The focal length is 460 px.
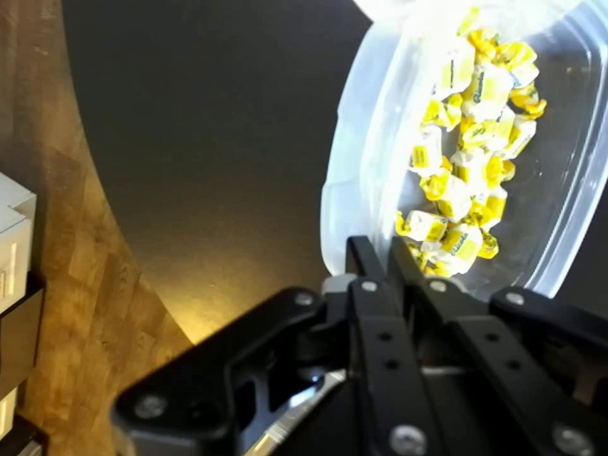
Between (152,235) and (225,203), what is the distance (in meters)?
0.121

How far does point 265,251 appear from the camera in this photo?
51.1 cm

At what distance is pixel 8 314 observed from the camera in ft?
5.699

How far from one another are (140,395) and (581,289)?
0.424 m

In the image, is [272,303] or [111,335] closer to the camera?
[272,303]

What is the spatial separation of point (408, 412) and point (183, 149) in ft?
1.461

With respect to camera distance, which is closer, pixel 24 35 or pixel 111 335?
pixel 24 35

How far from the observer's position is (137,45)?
440 millimetres

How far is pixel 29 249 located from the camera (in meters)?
1.654

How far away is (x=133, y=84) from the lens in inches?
18.25

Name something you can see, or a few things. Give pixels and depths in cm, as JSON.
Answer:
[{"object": "candy", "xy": [476, 146], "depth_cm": 22.1}]

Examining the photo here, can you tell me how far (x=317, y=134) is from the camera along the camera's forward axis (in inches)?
16.67

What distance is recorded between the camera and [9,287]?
1653mm

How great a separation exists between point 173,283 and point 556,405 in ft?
1.827

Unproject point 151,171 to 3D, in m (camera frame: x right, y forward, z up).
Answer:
(-0.169, 0.512, 0.062)

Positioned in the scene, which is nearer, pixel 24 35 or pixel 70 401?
pixel 24 35

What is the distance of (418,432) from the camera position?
70 millimetres

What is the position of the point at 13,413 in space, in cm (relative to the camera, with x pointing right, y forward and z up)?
(-159.1, 251.6, -101.9)
